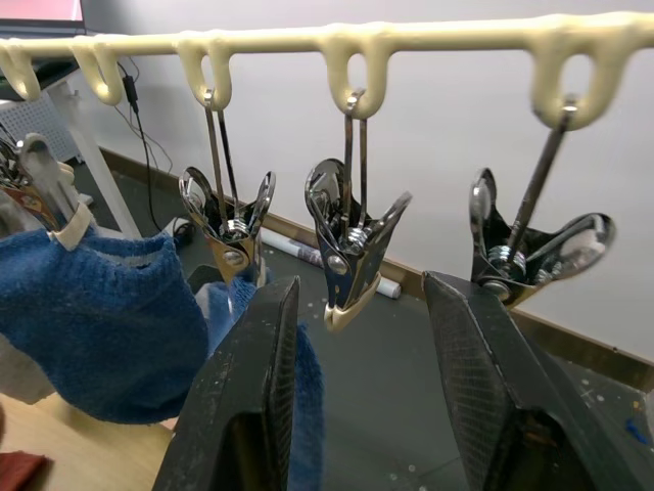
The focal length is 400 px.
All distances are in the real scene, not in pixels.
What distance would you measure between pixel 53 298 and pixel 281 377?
0.432 feet

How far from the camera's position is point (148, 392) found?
0.741ft

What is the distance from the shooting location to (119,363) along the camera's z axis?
19.7cm

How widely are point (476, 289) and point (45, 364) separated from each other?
7.79 inches

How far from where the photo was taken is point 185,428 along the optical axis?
0.060 metres

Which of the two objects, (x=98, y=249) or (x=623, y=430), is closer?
(x=98, y=249)

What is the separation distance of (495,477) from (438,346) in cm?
3.3

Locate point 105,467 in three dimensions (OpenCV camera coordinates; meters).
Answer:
(-0.157, 0.158, 0.277)

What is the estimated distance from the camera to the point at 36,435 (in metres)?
0.291

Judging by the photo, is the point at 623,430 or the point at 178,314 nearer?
the point at 178,314

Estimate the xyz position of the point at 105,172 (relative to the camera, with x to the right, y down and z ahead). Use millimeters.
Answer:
(-604, -194, 1071)

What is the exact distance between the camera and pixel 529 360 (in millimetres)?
64

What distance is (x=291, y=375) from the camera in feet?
0.260

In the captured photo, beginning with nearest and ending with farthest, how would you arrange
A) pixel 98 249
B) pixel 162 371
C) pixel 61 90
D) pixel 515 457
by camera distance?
pixel 515 457 < pixel 98 249 < pixel 162 371 < pixel 61 90

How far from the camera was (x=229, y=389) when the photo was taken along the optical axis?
0.207ft

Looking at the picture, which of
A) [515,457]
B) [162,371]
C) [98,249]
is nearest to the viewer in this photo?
[515,457]

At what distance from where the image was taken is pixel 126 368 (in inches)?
7.99

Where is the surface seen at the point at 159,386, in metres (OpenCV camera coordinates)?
(-0.097, 0.082, 0.228)

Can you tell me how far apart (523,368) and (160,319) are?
0.168 meters

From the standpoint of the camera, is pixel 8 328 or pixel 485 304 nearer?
pixel 485 304

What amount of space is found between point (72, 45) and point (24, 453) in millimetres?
296

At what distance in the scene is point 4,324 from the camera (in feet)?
0.528

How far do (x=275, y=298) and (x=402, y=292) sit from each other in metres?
1.187
